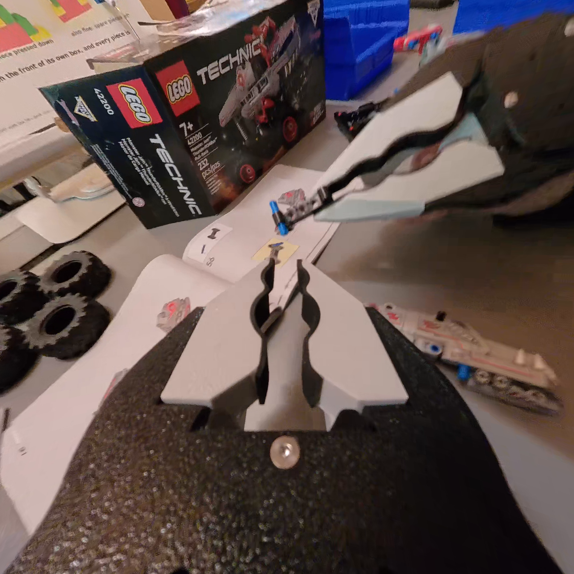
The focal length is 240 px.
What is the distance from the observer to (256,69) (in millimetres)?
254

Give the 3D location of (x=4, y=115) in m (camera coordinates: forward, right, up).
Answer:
(0.216, -0.253, 0.154)

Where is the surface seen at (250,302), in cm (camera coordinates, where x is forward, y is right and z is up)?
(9.9, -1.5, -0.6)

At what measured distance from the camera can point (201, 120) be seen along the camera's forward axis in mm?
230

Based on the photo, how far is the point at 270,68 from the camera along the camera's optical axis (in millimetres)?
267

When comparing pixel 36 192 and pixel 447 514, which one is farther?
pixel 36 192

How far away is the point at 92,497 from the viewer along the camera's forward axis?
4.6 centimetres

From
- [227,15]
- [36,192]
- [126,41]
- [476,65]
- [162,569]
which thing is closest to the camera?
[162,569]

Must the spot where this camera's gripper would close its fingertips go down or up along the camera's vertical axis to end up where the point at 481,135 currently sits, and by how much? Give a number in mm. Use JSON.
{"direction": "up", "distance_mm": 76}

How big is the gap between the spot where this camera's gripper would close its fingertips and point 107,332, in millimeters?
179

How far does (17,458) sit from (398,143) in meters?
0.328

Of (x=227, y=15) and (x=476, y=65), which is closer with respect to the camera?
(x=476, y=65)

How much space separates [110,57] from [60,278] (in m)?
0.207

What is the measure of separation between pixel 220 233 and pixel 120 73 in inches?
5.50

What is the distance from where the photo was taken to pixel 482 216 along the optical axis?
228 millimetres

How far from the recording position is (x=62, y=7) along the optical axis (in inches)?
9.15

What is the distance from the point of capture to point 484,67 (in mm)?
130

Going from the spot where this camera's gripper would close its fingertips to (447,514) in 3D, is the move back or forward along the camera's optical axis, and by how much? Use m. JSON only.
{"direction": "back", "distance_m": 0.111}

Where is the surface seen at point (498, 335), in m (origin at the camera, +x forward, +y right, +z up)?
(0.167, 0.147, -0.034)

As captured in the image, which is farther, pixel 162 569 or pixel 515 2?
pixel 515 2

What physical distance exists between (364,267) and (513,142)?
0.388ft

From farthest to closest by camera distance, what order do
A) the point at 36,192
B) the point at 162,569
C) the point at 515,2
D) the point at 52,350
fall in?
1. the point at 515,2
2. the point at 36,192
3. the point at 52,350
4. the point at 162,569

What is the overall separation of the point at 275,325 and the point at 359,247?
11.0cm

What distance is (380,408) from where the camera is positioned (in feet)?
0.205

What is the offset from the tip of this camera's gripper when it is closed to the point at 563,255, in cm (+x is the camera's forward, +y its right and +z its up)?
(4.0, 22.1, 1.1)

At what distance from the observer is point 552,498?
12.0 cm

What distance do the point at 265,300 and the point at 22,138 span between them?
29.1cm
